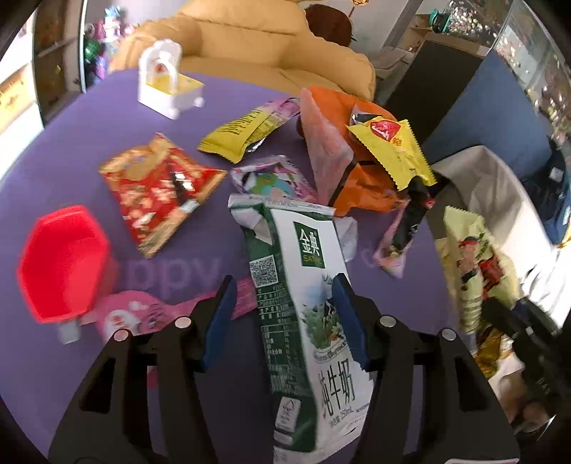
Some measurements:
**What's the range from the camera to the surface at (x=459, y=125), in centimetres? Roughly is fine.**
42 cm

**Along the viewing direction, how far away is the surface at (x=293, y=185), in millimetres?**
180 mm

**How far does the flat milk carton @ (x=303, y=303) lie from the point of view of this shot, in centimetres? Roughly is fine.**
10 cm

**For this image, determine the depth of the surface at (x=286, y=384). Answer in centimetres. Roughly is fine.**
9 cm

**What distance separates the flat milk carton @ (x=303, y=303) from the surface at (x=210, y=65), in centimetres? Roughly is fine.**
59 cm

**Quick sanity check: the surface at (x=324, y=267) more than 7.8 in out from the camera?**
no

